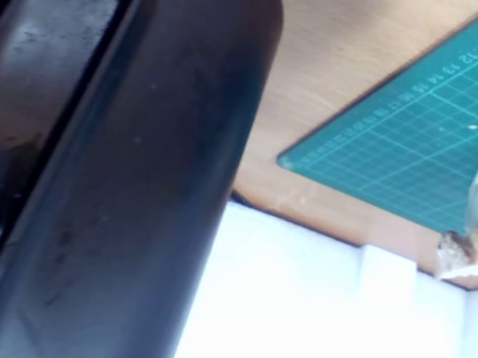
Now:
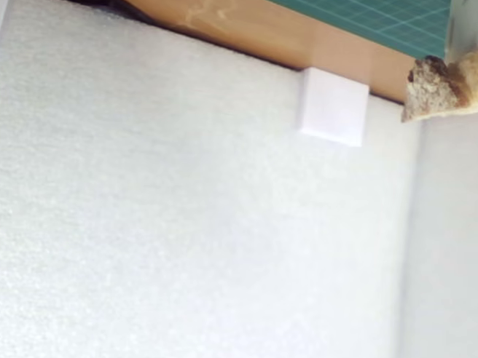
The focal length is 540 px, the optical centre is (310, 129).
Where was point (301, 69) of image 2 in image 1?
[360, 246]
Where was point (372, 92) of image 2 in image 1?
[419, 268]
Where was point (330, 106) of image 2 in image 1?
[384, 277]
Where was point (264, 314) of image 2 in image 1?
out of view
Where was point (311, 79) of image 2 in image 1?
[368, 254]
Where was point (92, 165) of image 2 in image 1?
[199, 313]
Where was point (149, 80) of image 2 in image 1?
[245, 248]
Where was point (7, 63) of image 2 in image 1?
hidden
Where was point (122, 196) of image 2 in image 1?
[218, 341]
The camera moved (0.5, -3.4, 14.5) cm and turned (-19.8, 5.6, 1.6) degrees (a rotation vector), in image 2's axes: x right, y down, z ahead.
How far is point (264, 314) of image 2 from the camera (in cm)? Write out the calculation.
Same point in image 1: out of view, so can't triangulate
Depth ≈ 49.2 cm
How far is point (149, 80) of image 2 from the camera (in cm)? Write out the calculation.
Same point in image 1: (245, 248)
Lens distortion: small
Corrected for the turn = (245, 248) rotated by (19.8, -5.6, -1.6) degrees = (192, 62)
Shift in x = 192 - 149 = 43 px
Pixels from centre = 192 - 310 = -118 px
Depth = (focal length · move right - pixels from centre · move ahead) / shift = (540 · 0.5 - (-118) · 14.5) / 43 = (270 - (-1711)) / 43 = 1981 / 43 = 46.1 cm
